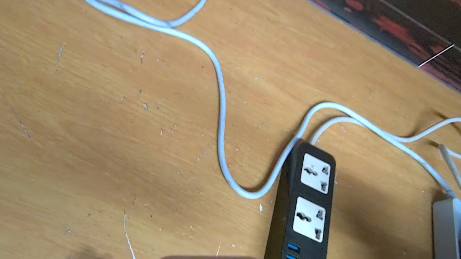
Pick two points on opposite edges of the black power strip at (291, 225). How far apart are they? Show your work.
Real span: about 5.7 cm
Edge pixels: (271, 223), (329, 230)
Apparent span = sqrt((329 - 271)^2 + (230 - 223)^2) = 58 px
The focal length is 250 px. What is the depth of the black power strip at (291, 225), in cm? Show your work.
Distance = focal length * real span / apparent span = 250 * 5.7 / 58 = 24.6 cm
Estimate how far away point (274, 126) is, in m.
0.314
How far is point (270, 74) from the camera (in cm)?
34.3
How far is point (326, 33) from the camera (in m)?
0.414
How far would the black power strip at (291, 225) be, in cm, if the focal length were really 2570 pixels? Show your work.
Distance = focal length * real span / apparent span = 2570 * 5.7 / 58 = 252.6 cm
